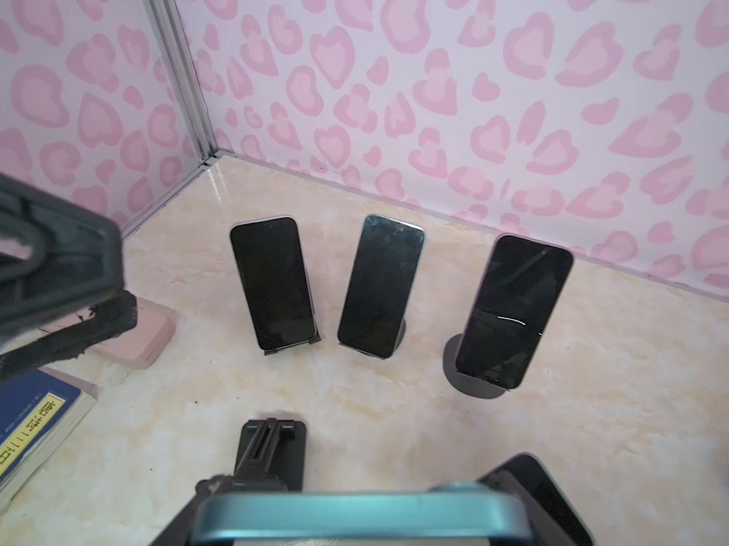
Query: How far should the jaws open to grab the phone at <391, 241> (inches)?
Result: 2.7 in
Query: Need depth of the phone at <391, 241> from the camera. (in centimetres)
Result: 36.9 cm
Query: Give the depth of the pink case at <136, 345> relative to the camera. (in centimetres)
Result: 39.7 cm
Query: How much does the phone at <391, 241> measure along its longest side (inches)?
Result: 5.7 in
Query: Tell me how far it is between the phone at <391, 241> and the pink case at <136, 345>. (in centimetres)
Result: 31.8 cm
